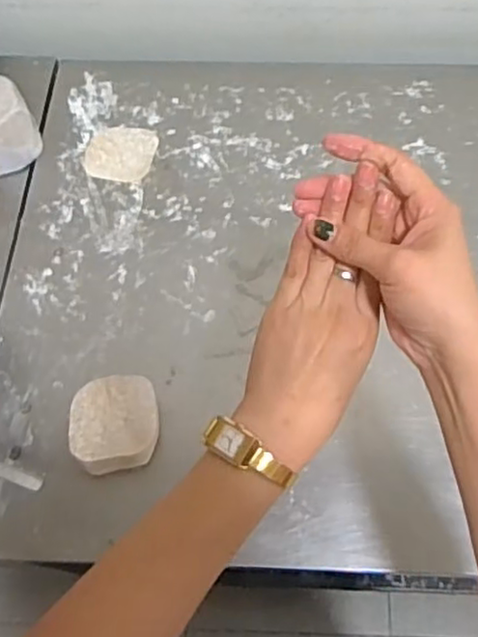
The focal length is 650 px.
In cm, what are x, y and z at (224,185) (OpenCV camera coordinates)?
(-1.6, -15.5, 76.0)

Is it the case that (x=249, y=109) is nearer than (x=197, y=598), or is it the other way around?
(x=197, y=598)

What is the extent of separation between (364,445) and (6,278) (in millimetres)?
419

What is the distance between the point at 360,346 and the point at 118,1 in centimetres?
64.6

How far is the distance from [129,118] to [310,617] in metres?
0.99

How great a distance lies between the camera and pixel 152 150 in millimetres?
786

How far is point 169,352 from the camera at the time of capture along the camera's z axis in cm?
67.3

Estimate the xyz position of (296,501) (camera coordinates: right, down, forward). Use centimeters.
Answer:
(5.4, 16.9, 60.2)

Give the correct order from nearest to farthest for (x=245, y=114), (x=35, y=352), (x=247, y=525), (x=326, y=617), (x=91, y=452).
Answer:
(x=247, y=525)
(x=91, y=452)
(x=35, y=352)
(x=245, y=114)
(x=326, y=617)

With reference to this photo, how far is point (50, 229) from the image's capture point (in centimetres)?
74.4

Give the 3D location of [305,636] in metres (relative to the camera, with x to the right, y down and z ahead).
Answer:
(0.131, 0.616, 1.267)

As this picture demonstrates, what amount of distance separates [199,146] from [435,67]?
32.5 cm

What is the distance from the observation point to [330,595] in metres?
1.27

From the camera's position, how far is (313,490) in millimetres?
606

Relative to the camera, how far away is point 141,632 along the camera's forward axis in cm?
34.7

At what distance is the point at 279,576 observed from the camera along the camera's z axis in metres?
0.90

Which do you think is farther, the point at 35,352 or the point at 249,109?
the point at 249,109

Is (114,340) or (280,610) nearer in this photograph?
(114,340)

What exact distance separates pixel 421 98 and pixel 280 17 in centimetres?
20.8

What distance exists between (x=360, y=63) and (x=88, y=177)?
0.38 meters

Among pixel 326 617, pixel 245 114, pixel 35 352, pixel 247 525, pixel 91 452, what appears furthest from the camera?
pixel 326 617

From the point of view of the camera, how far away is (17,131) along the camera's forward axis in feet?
2.44

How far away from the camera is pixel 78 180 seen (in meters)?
0.77
